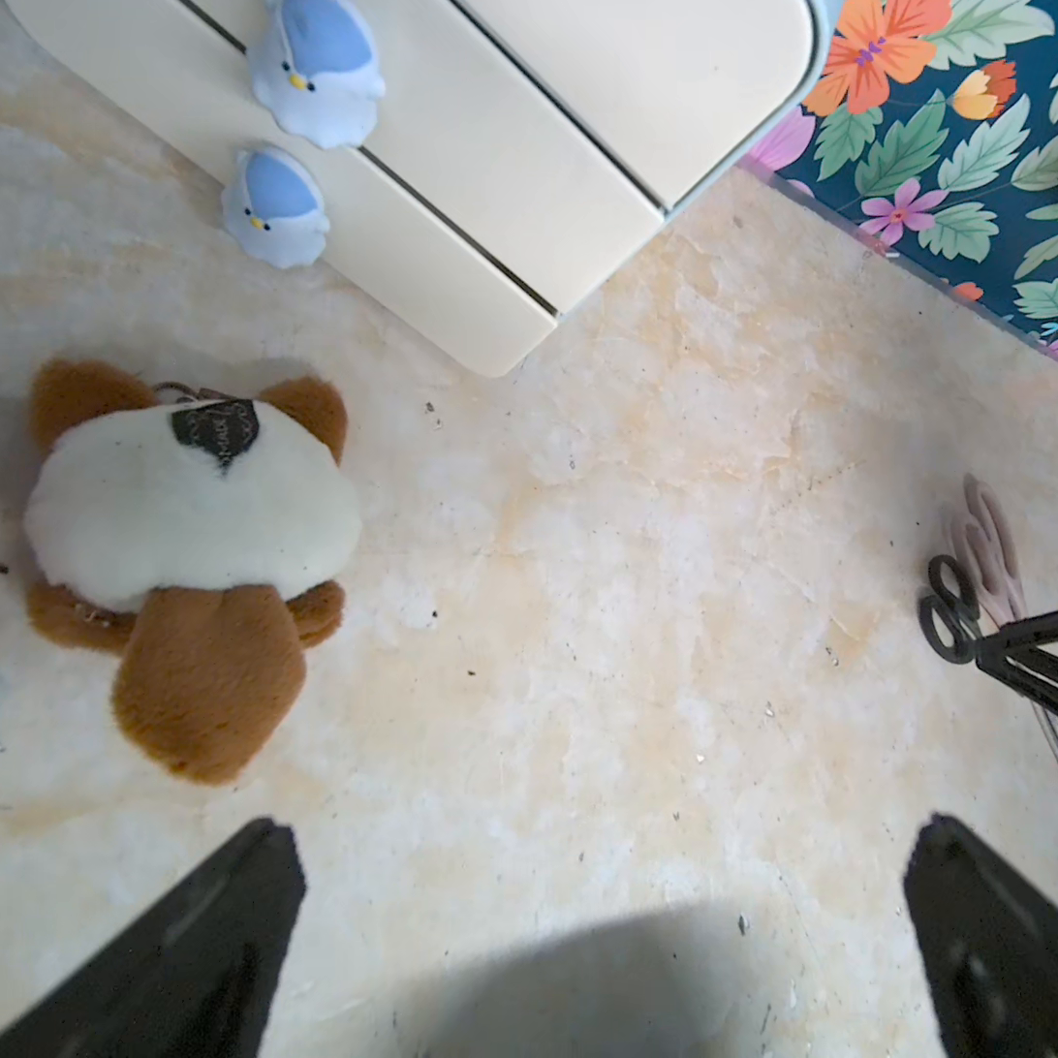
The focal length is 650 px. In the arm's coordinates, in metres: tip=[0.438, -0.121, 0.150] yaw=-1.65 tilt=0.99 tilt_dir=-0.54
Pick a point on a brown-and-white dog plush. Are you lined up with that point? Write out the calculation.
Brown-and-white dog plush: at (196, 511)
Where the gripper would land if lowered vertically: (369, 799)
Offset right in the picture: about -0.061 m
Offset up in the picture: about 0.063 m
Picture right, in the arm's axes = (cos(yaw), sin(yaw)) = (cos(-1.65), sin(-1.65)) = (-0.079, -0.997)
Picture up, in the arm's axes = (-sin(yaw), cos(yaw)) = (0.997, -0.079)
Move = offset right * picture right + offset up * picture up = -0.061 * (-0.079, -0.997) + 0.063 * (0.997, -0.079) = (0.068, 0.056) m
New position = tip + move = (0.438, -0.121) + (0.068, 0.056) = (0.506, -0.065) m
Distance to move = sqrt(0.068^2 + 0.056^2) = 0.088 m
Lined up (within 0.02 m)? 0.088 >= 0.02, so no
